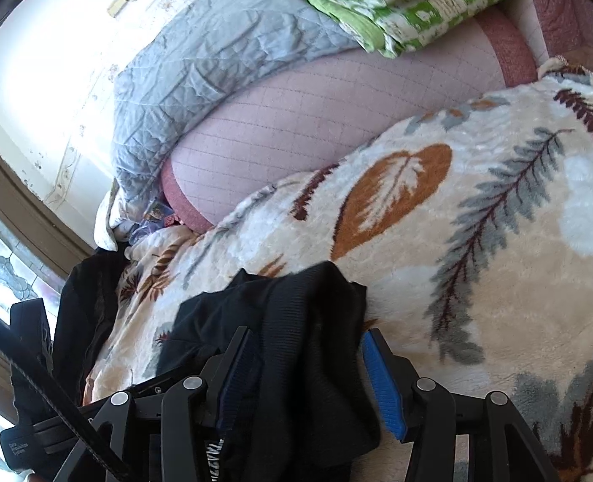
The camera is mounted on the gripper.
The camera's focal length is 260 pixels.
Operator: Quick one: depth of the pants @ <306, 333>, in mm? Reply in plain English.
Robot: The estimated depth of the pants @ <306, 333> from the camera is 130 mm.
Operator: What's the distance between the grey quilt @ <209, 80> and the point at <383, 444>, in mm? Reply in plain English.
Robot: A string stretched from the grey quilt @ <209, 80> to the point at <383, 444> would measure 481 mm.
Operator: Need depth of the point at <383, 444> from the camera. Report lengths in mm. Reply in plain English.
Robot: In this image, the depth of the point at <383, 444> is roughly 107 mm.
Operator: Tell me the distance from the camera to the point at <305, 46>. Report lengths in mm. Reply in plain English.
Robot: Seen from the camera, the point at <305, 46> lies at a depth of 292 mm.
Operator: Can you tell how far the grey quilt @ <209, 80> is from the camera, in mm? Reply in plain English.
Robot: The grey quilt @ <209, 80> lies at roughly 344 mm from the camera.
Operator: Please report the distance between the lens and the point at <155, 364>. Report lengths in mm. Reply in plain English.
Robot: In this image, the depth of the point at <155, 364> is roughly 298 mm.
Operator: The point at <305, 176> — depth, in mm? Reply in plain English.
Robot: The distance between the camera and the point at <305, 176> comes out to 396 mm.
